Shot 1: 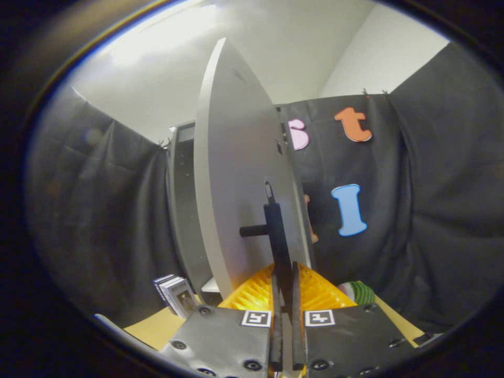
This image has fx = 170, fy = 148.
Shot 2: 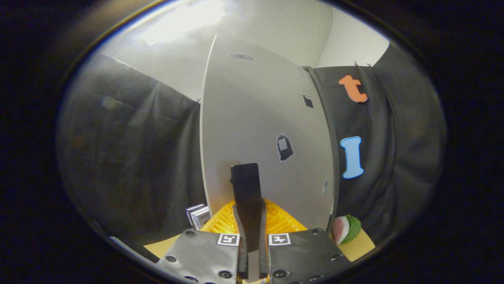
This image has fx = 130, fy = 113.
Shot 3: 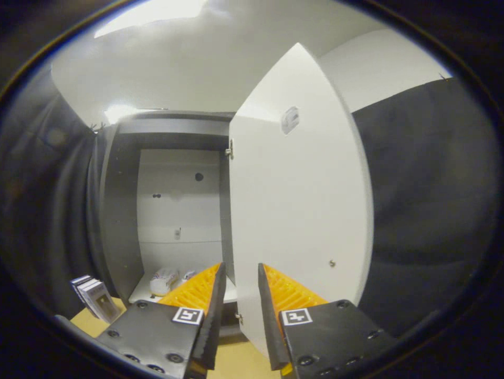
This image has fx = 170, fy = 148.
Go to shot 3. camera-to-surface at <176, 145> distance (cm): 60
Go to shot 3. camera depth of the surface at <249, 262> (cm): 35
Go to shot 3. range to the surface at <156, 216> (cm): 61
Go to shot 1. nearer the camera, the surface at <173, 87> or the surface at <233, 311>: surface at <233, 311>
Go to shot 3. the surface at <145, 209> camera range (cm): 60
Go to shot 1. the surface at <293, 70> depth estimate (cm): 173
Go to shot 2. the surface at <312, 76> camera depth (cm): 38
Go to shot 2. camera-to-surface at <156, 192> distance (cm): 61
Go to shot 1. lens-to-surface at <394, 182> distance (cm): 66
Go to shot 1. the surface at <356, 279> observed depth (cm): 74
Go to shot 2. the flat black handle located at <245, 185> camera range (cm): 14
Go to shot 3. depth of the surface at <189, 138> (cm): 51
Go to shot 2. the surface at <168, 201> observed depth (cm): 66
